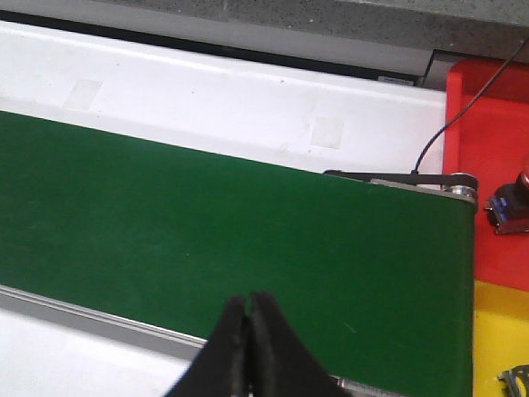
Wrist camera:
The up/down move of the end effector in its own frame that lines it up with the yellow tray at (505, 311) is 13 centimeters down.
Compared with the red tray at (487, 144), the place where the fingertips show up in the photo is lower.
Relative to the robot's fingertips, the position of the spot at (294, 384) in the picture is lower.
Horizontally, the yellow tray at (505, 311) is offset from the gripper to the right.
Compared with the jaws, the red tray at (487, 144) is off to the right.
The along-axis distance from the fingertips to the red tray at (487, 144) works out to 34 centimeters.
